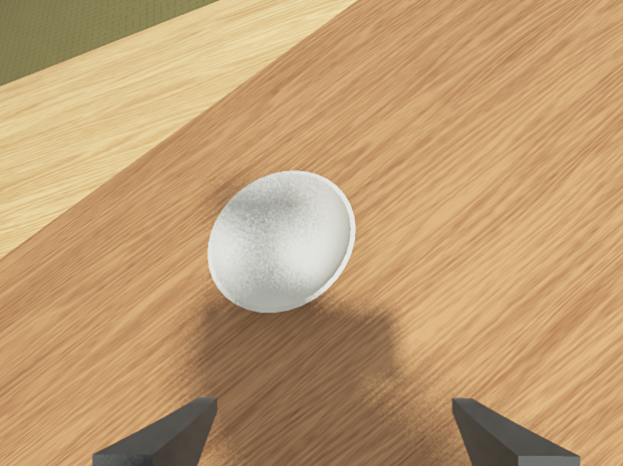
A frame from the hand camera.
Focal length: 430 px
### Which way is the bowl at [281, 241] from the gripper, left or right?
Going by the photo, left.

### Give the along-axis distance from the fingertip plane to the bowl at [281, 241]. [millimetres]
154mm forward.

### how far in front of the tool tip is the spot at pixel [352, 92], along the approach
[millimetres]
About 216mm along the axis.

